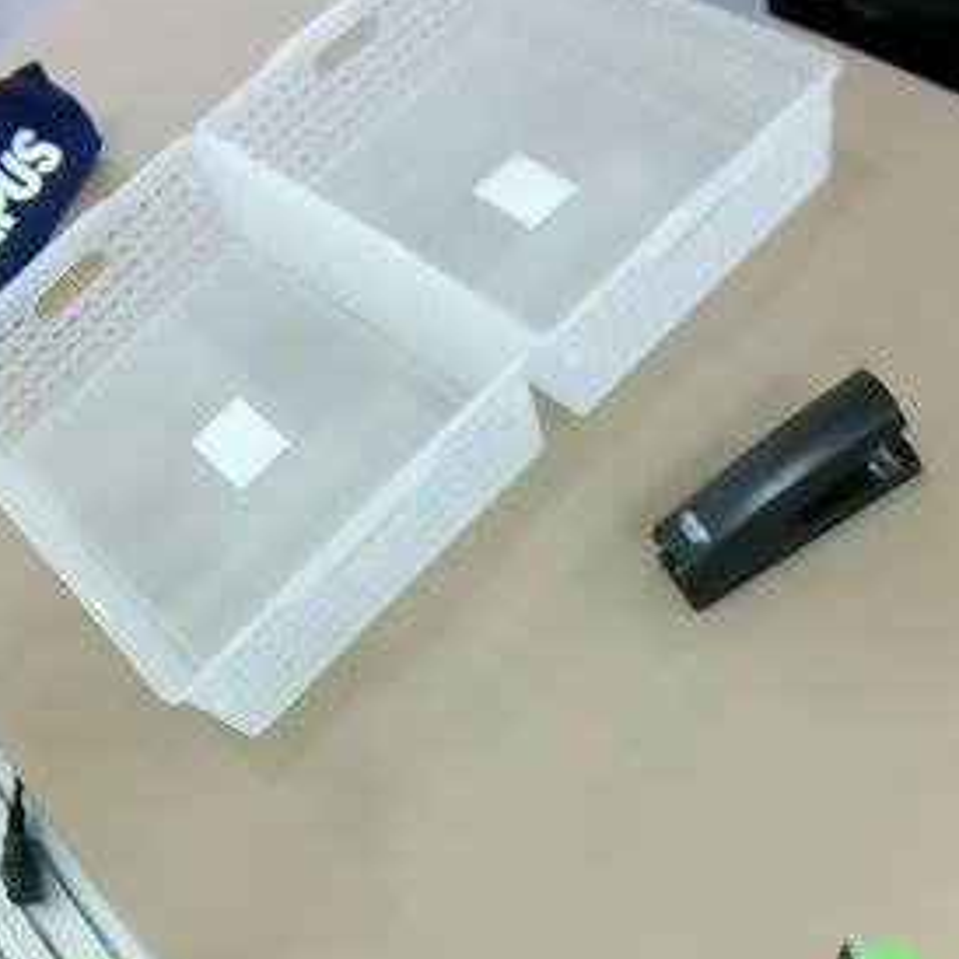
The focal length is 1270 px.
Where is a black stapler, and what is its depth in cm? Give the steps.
Pixel: (834, 456)
Endpoints: (665, 570), (901, 413)
Size in pixels = √((901 - 665)² + (570 - 413)²) = 283 px
True size ≈ 11.6 cm
Distance from the camera = focal length · true size / size in pixels = 1270 · 11.6 / 283 = 52.1 cm
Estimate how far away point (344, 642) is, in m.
0.568
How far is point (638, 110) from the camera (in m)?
0.670
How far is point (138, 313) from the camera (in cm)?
70.4
